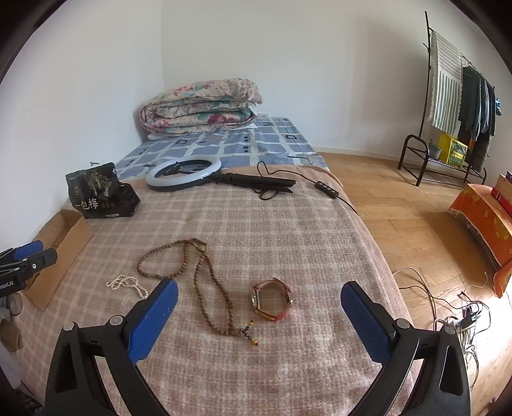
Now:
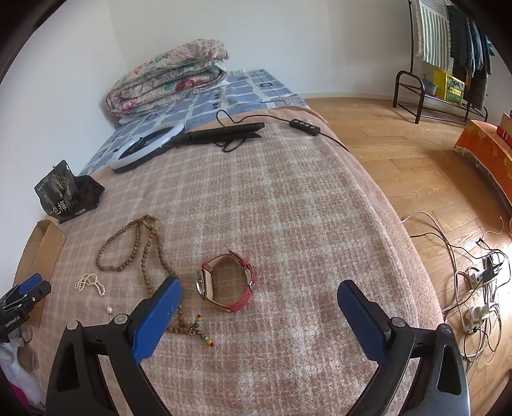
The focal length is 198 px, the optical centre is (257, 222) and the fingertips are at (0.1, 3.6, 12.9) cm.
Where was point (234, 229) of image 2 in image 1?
[275, 264]
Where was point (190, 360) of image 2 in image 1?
[236, 356]
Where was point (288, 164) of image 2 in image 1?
[314, 220]
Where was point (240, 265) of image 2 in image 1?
[283, 289]
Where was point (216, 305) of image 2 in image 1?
[266, 315]
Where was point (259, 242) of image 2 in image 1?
[293, 275]
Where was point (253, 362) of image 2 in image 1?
[289, 356]
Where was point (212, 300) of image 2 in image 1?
[263, 311]
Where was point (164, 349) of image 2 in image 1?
[212, 348]
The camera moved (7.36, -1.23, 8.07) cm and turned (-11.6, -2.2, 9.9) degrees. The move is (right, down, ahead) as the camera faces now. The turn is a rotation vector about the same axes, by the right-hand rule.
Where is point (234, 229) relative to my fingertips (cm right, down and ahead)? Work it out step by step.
In image 1: (275, 264)
Lens distortion: small
With the camera's turn undone = (275, 264) rotated by (11.6, 2.2, -9.9) degrees = (286, 219)
Disparity in x = 286 - 234 = 52 px
Pixels from centre = 286 - 257 = 29 px
Depth = (focal length * move right - pixels from centre * move ahead) / disparity = (198 * 7.36 - 29 * 8.07) / 52 = (1457.28 - 234.03) / 52 = 1223.25 / 52 = 23.5 cm
Right of the camera = (x - centre x) * depth / focal length = (234 - 257) * 23.5 / 198 = -2.7 cm
Down from the camera = (y - centre y) * depth / focal length = (229 - 222) * 23.5 / 198 = 0.8 cm
From the fingertips = (right, down, depth) - fingertips = (-2.7, 0.8, 23.5) - (0.1, 3.6, 12.9) = (-2.8, -2.8, 10.6) cm
Between the fingers? no
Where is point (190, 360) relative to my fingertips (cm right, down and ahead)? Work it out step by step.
In image 1: (236, 356)
Lens distortion: too large to triangulate
Depth ≈ 14.9 cm
Right of the camera ≈ -6.5 cm
Down from the camera ≈ 13.4 cm
From the fingertips = (right, down, depth) - fingertips = (-6.5, 13.4, 14.9) - (0.1, 3.6, 12.9) = (-6.6, 9.8, 2.0) cm
Between the fingers? no
